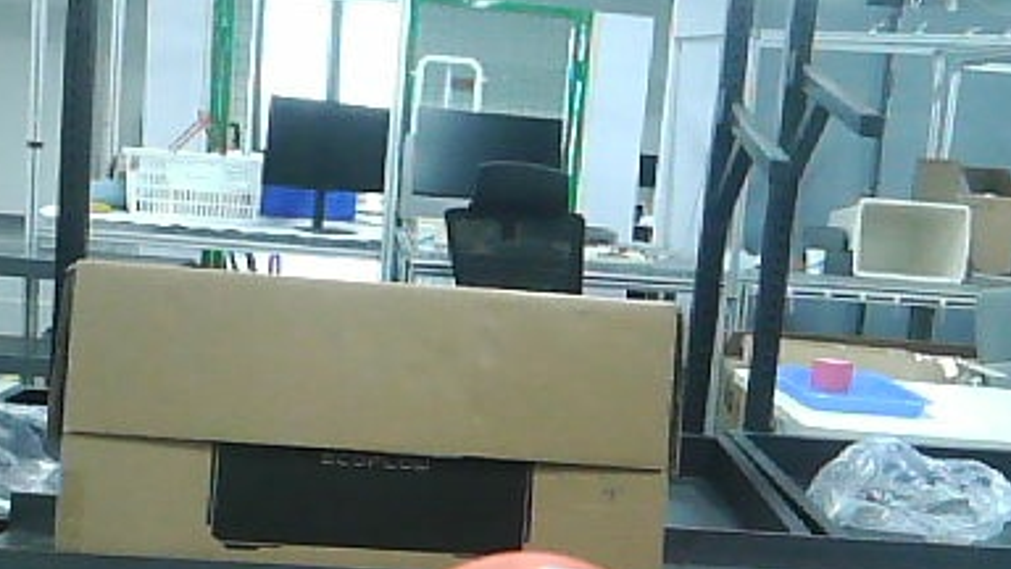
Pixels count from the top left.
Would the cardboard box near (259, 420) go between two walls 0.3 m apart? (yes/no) yes
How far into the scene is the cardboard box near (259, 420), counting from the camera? 0.965 m
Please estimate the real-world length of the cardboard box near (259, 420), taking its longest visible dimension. 0.447 m
